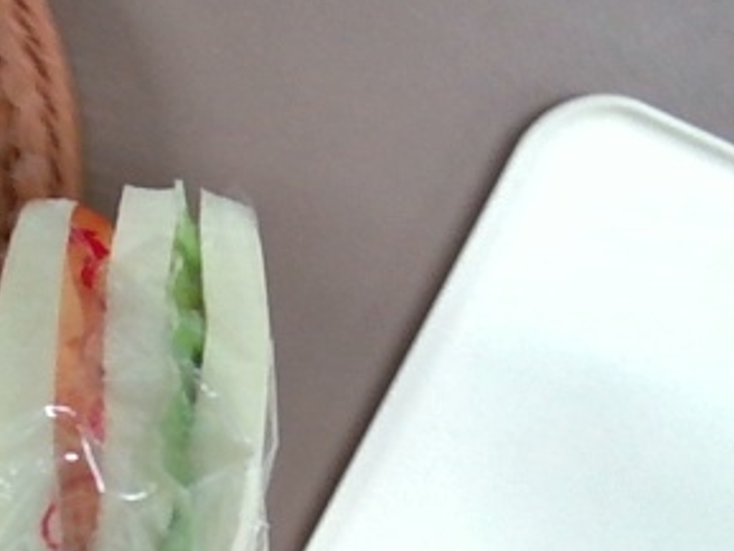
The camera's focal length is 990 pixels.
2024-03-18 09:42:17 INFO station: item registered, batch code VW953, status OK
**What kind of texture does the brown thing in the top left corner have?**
It has a woven or braided-looking texture with dark, slanted marks.

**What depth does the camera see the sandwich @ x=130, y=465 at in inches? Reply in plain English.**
The distance from the camera to the sandwich @ x=130, y=465 comes out to 4.9 inches.

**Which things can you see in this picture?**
I can see a wrapped sandwich, a white tray-like item with a rounded corner, and part of a brown woven-looking object, all on a grey-brown surface.

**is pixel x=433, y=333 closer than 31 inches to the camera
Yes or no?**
yes

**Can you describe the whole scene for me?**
A sandwich in clear plastic wrap sits at the lower left of a grey-brown surface, with orange-red and green fillings showing between slices of white bread. A white, tray-like item with a rounded corner takes up much of the right side. Part of a brown, woven-looking object shows at the top left.

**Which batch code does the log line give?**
The log line gives the batch code VW953.

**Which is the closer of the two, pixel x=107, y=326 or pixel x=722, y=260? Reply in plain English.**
Of pixel x=107, y=326 and pixel x=722, y=260, the lower depth value goes to pixel x=107, y=326.

